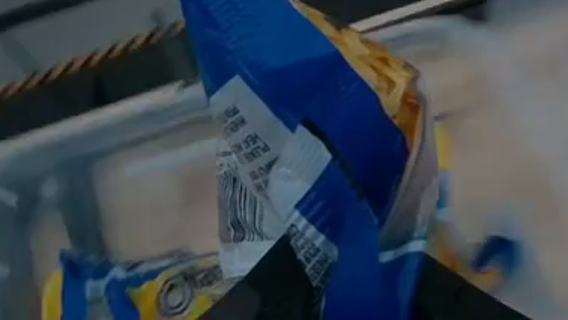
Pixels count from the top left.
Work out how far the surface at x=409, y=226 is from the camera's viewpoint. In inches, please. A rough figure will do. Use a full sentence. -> The surface at x=409, y=226 is at a depth of 3 inches.
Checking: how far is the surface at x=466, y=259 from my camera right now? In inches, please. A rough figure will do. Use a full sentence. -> The surface at x=466, y=259 sits 13 inches from the camera.
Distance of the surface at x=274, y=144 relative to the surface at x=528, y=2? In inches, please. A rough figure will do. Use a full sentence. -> The distance from the surface at x=528, y=2 to the surface at x=274, y=144 is 15 inches.
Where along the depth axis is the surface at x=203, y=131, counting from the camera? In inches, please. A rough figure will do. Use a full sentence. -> The depth of the surface at x=203, y=131 is 15 inches.
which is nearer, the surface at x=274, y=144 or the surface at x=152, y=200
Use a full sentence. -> Of the surface at x=274, y=144 and the surface at x=152, y=200, the one in front from the camera's view is the surface at x=274, y=144.
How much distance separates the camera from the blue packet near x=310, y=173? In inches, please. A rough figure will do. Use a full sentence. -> From the lens, the blue packet near x=310, y=173 is about 3 inches away.
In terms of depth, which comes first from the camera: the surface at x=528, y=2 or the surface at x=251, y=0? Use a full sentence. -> Of the surface at x=528, y=2 and the surface at x=251, y=0, the one in front from the camera's view is the surface at x=251, y=0.
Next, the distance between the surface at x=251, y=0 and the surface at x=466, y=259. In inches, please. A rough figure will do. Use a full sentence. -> The distance from the surface at x=251, y=0 to the surface at x=466, y=259 is 11 inches.
